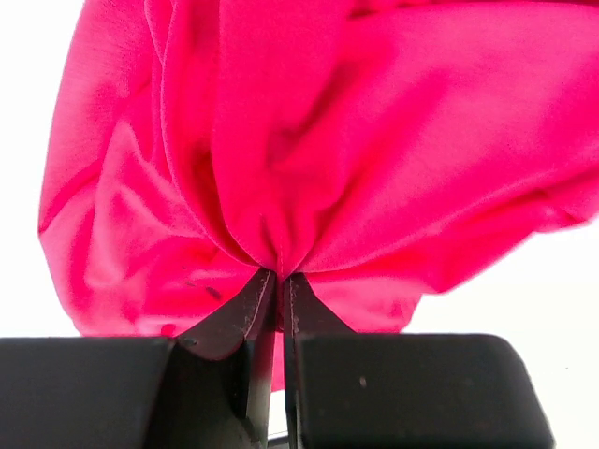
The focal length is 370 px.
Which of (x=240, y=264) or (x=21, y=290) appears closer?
(x=240, y=264)

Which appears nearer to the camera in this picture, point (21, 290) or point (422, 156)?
point (422, 156)

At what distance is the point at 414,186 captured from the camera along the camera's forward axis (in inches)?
5.51

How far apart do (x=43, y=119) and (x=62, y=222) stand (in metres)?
0.047

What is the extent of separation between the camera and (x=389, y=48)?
123 mm

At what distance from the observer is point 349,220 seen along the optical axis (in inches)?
5.58

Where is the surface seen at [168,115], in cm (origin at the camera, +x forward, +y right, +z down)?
(12.8, -4.4, -4.0)

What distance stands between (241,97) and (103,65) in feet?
0.184

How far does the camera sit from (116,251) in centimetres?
17.5

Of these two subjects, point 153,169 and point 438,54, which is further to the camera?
point 153,169

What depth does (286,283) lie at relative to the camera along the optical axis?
0.127 metres

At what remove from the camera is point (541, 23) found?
123mm

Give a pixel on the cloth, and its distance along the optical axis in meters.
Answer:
(317, 149), 0.135 meters

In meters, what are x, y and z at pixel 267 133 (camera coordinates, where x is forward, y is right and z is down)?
(0.131, -0.010, -0.035)

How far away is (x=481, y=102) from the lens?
0.132 meters

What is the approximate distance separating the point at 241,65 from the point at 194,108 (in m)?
0.024

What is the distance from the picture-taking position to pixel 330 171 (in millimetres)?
137

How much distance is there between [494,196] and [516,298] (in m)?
0.198
